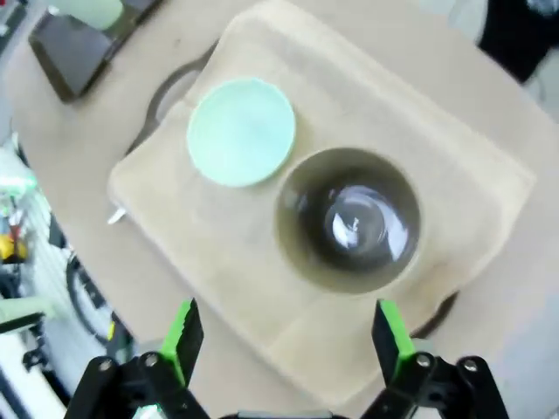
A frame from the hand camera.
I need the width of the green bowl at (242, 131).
11.2 cm
